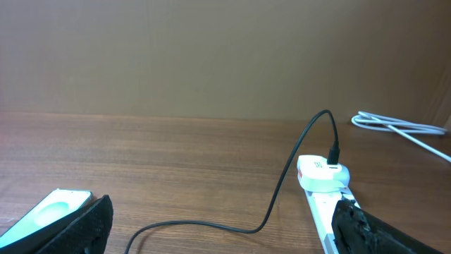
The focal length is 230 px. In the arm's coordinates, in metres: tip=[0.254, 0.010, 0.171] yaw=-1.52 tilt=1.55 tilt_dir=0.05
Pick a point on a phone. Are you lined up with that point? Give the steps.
Phone: at (65, 200)
Where the gripper would land if lowered straight down: below the picture
Gap right in the picture ≈ -0.237 m
Gap up in the picture ≈ 0.188 m
Picture right, in the arm's axes = (cos(yaw), sin(yaw)) = (cos(-1.52), sin(-1.52)) = (0.051, -0.999)
Picture up, in the arm's axes = (-sin(yaw), cos(yaw)) = (0.999, 0.051)
Move = gap right · picture right + gap up · picture up = -0.237 · (0.051, -0.999) + 0.188 · (0.999, 0.051) = (0.176, 0.246) m
Target = tip + move = (0.254, 0.010) + (0.176, 0.246) = (0.430, 0.256) m
Length of the move = √(0.176² + 0.246²) = 0.302 m
Lined up (within 0.02 m)? 0.302 ≥ 0.02, so no
